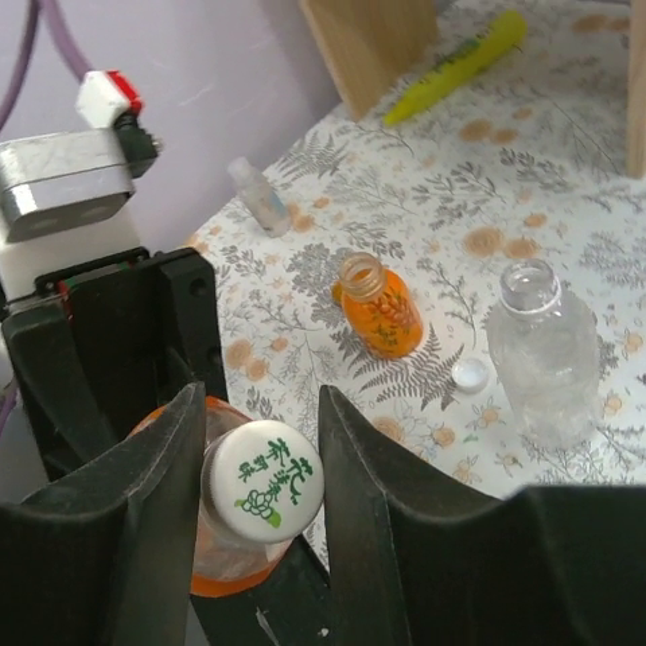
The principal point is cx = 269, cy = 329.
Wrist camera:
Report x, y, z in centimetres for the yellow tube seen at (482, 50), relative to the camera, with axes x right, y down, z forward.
(28.0, -36.6, 68.8)
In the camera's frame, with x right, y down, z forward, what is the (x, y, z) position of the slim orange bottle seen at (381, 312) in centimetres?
(10.1, -1.4, 47.9)
